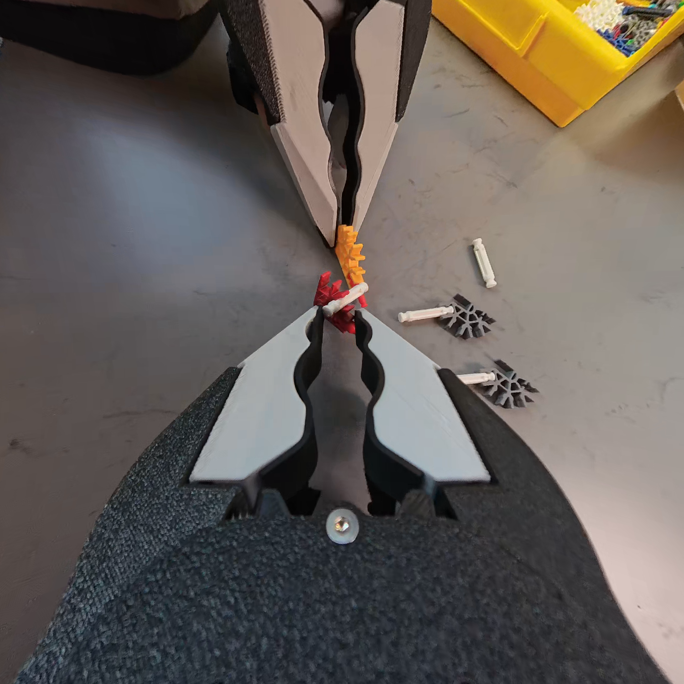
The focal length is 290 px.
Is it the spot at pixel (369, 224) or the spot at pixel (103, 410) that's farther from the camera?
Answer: Looks like the spot at pixel (369, 224).
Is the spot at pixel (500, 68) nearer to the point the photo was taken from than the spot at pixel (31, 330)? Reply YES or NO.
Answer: NO
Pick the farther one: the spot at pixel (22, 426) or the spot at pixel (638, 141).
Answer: That's the spot at pixel (638, 141).
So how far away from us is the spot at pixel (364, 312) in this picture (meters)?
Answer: Looks like 0.130 m.
